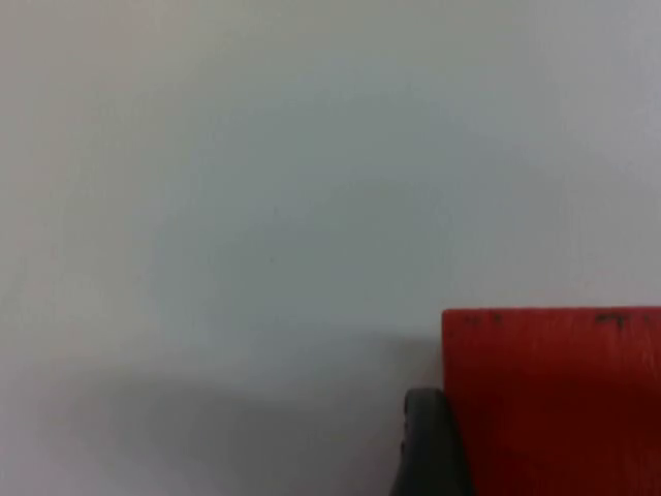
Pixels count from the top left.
* **closer one (the point at [494, 63], the red cube near [553, 404]):** red cube near [553, 404]
* **3D dist the red cube near [553, 404] to the point at [375, 17] (centimetres):** 12.5
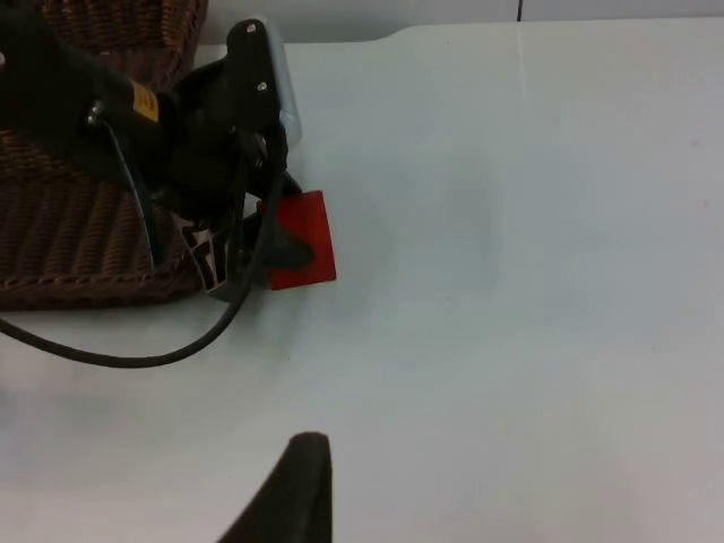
* **3D dist the wicker basket near [79, 250] to the red cube near [318, 226] (centimetres):** 19.0
